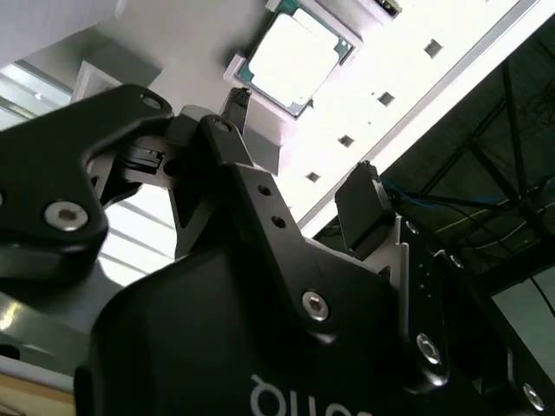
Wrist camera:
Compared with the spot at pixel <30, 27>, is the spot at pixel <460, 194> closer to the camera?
No.

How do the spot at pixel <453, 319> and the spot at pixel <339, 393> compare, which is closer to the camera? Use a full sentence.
Of the spot at pixel <453, 319> and the spot at pixel <339, 393>, nearest the camera position is the spot at pixel <339, 393>.

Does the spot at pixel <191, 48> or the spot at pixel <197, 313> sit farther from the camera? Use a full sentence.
Checking the spot at pixel <191, 48> against the spot at pixel <197, 313>, the farther from the camera turns out to be the spot at pixel <191, 48>.

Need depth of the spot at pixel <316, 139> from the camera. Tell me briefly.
The depth of the spot at pixel <316, 139> is 10.0 inches.

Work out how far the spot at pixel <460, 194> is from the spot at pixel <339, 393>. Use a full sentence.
The Euclidean distance from the spot at pixel <460, 194> to the spot at pixel <339, 393> measures 52.9 inches.

